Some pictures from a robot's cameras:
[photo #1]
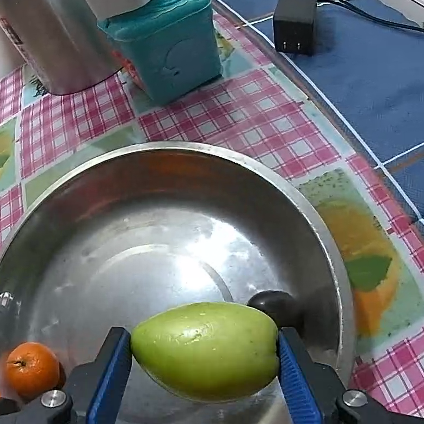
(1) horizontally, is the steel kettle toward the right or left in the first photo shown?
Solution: left
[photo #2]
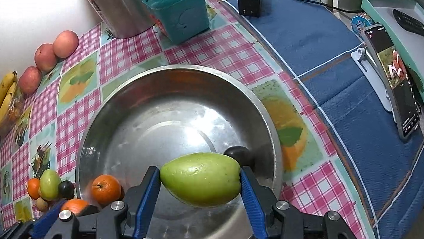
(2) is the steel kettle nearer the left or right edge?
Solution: left
